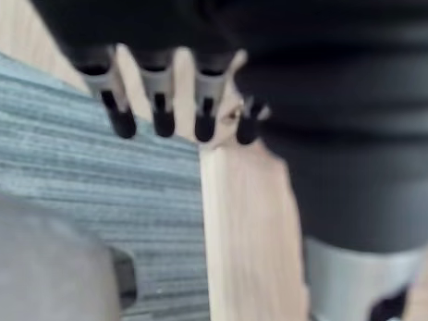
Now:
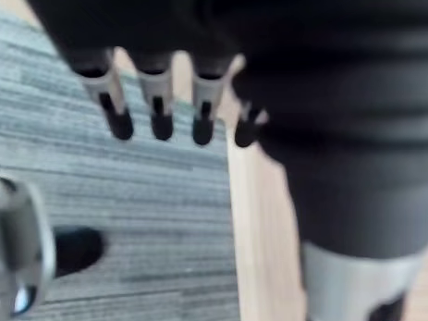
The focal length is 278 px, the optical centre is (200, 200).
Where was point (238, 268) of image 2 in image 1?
[209, 287]
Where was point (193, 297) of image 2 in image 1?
[164, 318]
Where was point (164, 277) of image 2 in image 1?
hidden
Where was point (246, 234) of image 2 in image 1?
[217, 254]
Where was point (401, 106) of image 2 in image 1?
on the gripper
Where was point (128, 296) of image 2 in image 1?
hidden
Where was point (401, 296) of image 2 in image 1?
on the gripper
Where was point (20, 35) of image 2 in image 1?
out of view
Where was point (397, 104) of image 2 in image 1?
on the gripper
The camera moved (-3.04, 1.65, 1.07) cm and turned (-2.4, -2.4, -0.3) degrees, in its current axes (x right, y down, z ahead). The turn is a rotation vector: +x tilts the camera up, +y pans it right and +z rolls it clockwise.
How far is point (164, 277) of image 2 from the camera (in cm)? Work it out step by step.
Same point in image 1: hidden, so can't triangulate
Depth by eye: about 44.6 cm
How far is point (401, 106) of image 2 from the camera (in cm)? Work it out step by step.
Same point in image 1: it moves with the camera, so can't triangulate
Depth by eye: about 4.0 cm
